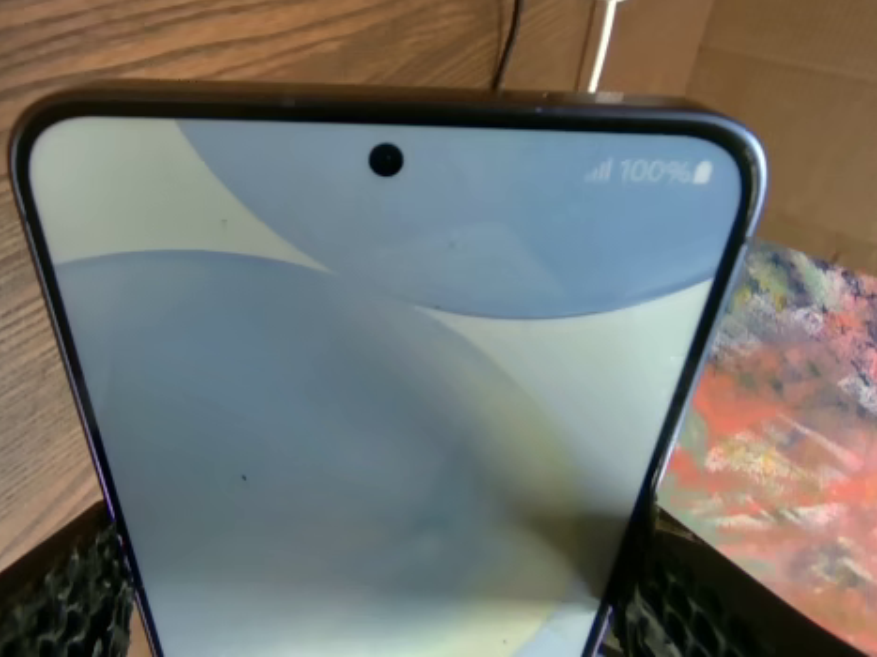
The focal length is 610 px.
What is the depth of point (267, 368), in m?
0.073
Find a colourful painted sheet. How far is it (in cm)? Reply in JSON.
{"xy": [825, 477], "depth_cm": 94.4}
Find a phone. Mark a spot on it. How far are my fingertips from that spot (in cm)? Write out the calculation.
Where the fingertips would meet: pixel (380, 536), depth ~ 9.5 cm
Phone: pixel (387, 284), depth ~ 6.6 cm
Forward = object depth - fingertip depth = 6.6 - 9.5 = -2.9 cm
Right of the fingertips ~ 0.1 cm
Down from the fingertips ~ -3.8 cm
Straight-line distance = sqrt(forward**2 + right**2 + down**2) = sqrt((-2.9)**2 + 0.1**2 + (-3.8)**2) = 4.8 cm
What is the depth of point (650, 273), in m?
0.065
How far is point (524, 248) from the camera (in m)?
0.064
